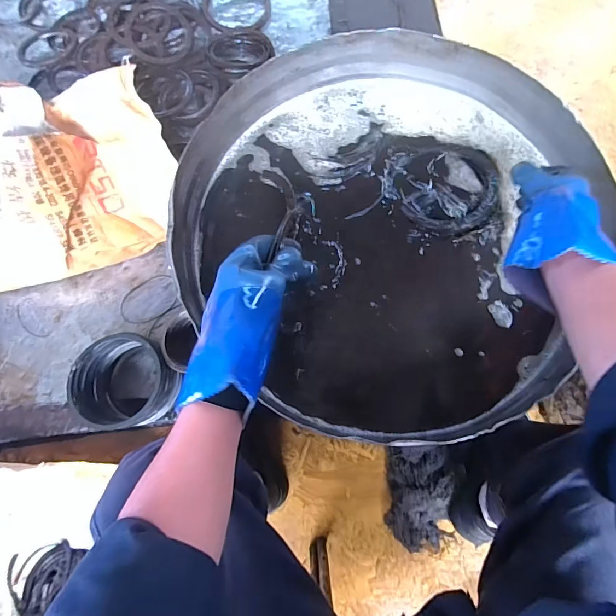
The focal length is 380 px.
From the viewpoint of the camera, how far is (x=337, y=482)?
75.5 cm

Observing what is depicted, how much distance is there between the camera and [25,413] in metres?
0.752

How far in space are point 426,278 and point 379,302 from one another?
2.88 inches

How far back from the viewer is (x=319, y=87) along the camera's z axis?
0.598 meters

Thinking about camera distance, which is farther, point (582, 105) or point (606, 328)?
point (582, 105)

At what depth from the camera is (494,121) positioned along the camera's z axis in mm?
574

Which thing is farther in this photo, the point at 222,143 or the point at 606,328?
the point at 222,143

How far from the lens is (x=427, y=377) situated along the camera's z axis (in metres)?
0.511

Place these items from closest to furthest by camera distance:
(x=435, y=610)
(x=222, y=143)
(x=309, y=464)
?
(x=435, y=610)
(x=222, y=143)
(x=309, y=464)

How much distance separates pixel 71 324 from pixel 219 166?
1.593 ft

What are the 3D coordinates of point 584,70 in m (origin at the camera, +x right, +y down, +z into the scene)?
(0.666, -0.573, 0.880)

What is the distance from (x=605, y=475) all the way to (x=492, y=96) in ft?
1.711

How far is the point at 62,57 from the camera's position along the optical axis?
89.1cm

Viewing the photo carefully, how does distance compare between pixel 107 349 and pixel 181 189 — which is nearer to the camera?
pixel 181 189

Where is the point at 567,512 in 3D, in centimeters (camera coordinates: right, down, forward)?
(23.9, 18.8, 35.1)

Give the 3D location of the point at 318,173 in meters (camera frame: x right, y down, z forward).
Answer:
(0.017, -0.203, 0.571)

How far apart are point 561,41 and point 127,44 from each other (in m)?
1.026

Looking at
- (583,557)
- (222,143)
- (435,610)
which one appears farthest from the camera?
(222,143)

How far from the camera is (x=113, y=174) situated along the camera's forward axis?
75.3 cm

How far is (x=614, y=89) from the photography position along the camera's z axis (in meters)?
0.869

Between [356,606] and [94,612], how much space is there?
2.010 feet

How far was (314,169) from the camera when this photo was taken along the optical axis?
57.2cm

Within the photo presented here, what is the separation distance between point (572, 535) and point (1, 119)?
1028mm
